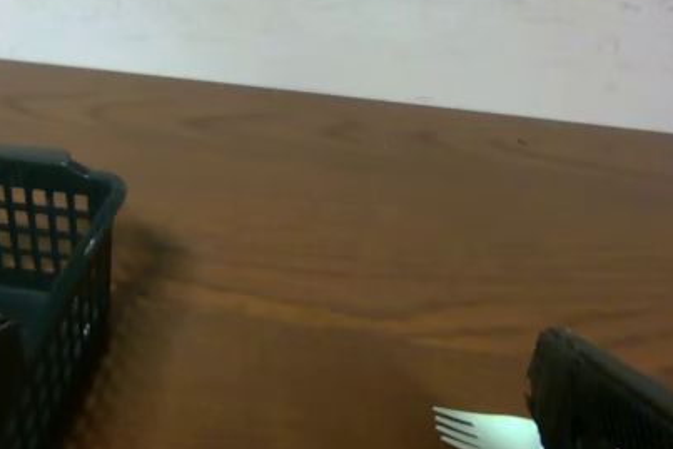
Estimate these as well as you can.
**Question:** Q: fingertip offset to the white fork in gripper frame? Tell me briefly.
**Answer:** 112 mm right, 163 mm down and 116 mm forward, relative to the hand.

